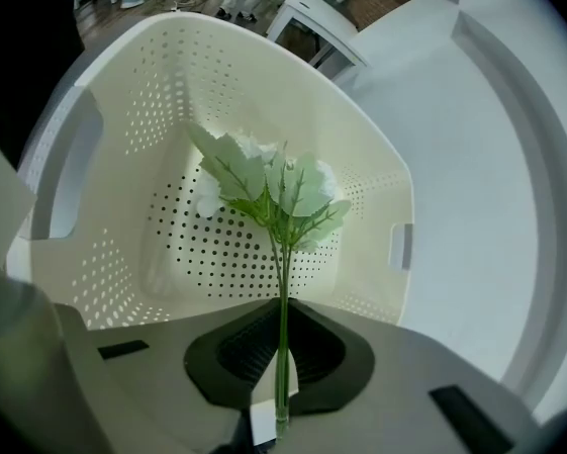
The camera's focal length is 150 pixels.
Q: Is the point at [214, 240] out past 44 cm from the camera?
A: No.
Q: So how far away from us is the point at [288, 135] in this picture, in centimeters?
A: About 17.8 cm.
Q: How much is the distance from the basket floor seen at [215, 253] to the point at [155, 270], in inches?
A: About 3.1 in.
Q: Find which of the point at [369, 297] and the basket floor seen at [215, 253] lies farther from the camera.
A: The point at [369, 297].
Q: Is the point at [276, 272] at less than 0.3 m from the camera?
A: Yes.
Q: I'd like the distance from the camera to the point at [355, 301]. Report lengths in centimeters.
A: About 24.1 cm.
